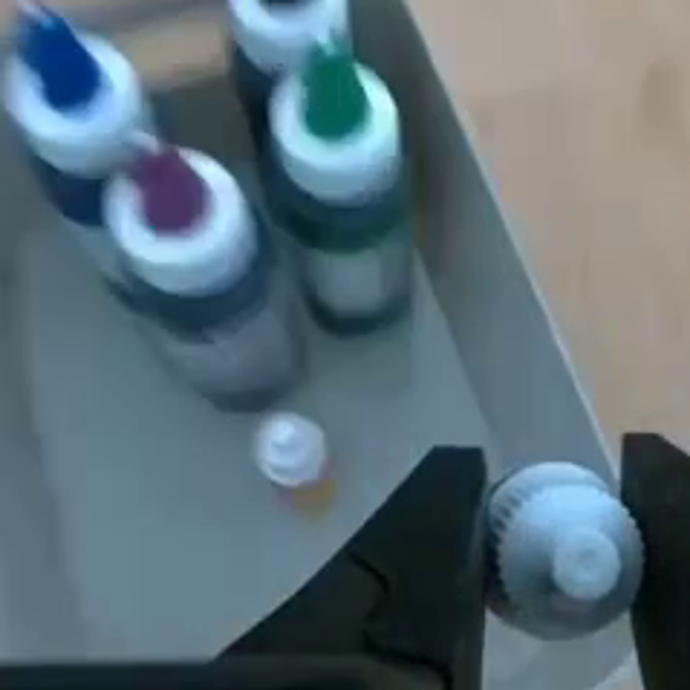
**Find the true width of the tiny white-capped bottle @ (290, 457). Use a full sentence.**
To grasp the tiny white-capped bottle @ (290, 457), the gripper must open about 2.0 cm.

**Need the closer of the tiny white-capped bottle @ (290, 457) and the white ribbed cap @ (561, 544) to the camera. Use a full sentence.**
Between the tiny white-capped bottle @ (290, 457) and the white ribbed cap @ (561, 544), the lens is nearest to the white ribbed cap.

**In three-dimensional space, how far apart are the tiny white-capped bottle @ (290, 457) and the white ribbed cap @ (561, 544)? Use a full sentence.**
Between the tiny white-capped bottle @ (290, 457) and the white ribbed cap @ (561, 544), the distance is 17.7 cm.

